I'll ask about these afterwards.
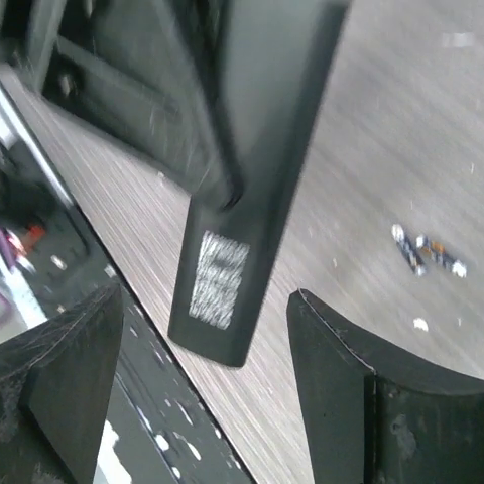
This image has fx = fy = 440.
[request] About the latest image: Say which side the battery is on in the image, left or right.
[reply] Right
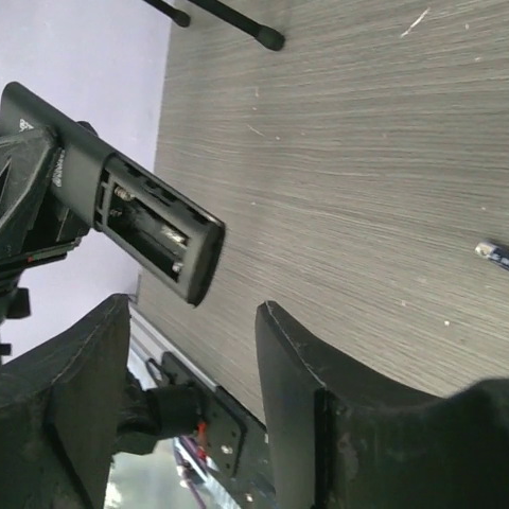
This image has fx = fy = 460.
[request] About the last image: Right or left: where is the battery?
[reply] Right
